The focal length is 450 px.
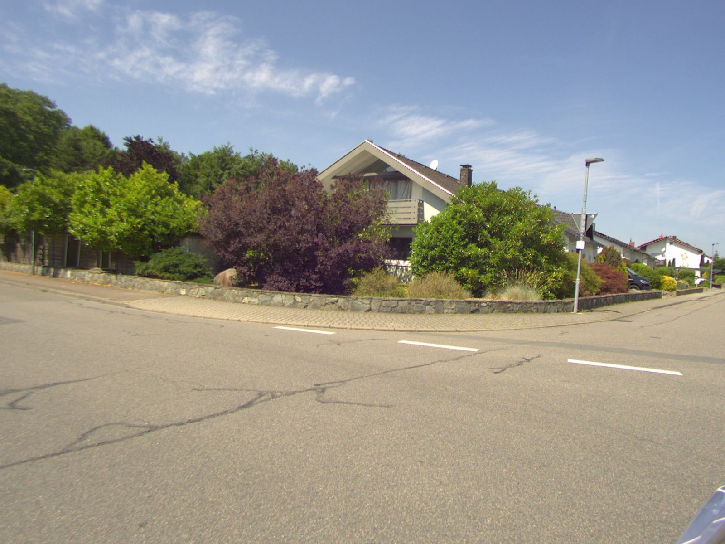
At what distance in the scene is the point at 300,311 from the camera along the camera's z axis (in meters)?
12.0

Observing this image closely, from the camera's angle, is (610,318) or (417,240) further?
(417,240)

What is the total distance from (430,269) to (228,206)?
27.3 ft

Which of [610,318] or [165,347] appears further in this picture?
[610,318]

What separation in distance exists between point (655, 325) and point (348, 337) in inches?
354

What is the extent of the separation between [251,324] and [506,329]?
6.15m

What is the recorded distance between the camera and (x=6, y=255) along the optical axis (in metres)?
24.5

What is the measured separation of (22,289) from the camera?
1634 cm

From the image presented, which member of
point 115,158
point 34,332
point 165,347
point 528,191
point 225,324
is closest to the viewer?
point 165,347

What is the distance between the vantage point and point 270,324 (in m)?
10.2

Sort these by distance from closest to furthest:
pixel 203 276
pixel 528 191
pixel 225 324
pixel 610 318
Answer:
pixel 225 324, pixel 610 318, pixel 203 276, pixel 528 191

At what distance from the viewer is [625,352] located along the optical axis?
7.86 meters

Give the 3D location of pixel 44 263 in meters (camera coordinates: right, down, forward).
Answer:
(-15.14, -0.38, 21.70)

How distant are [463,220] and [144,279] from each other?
12.3 meters

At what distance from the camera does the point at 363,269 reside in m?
15.1

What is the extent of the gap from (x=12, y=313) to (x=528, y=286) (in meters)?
15.9

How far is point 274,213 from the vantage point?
13895mm

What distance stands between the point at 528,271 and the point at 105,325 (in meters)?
14.5

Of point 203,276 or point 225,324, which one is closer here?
point 225,324

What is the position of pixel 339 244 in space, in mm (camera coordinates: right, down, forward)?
(-763, -908, 15189)

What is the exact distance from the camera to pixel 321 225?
15.1 meters

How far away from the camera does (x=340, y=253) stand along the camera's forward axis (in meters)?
14.5

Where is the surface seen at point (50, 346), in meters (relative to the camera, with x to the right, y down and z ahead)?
(-4.62, 1.06, 6.76)
